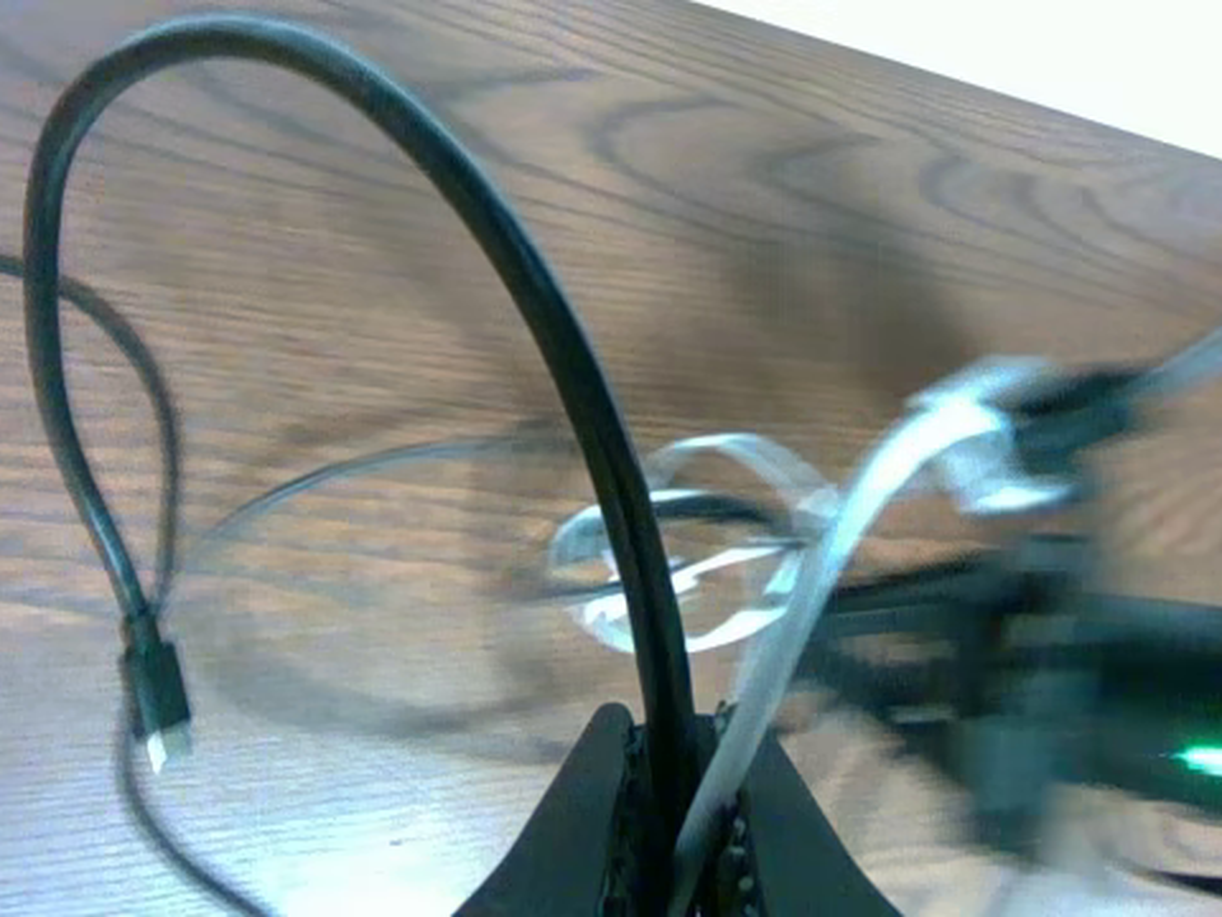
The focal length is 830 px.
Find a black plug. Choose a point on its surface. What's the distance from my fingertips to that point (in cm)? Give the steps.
Where the fingertips would meet: pixel (671, 752), depth ≈ 9.5 cm
Black plug: pixel (151, 671), depth ≈ 32.2 cm
Forward = object depth − fingertip depth = 32.2 − 9.5 = 22.7 cm
Right of the fingertips ≈ -20.7 cm
Down from the fingertips ≈ 4.9 cm
Total distance = √(forward² + right² + down²) = √(22.7² + (-20.7)² + 4.9²) = 31.1 cm
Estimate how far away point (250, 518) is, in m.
0.347
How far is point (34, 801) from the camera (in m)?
0.300
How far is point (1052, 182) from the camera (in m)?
0.628
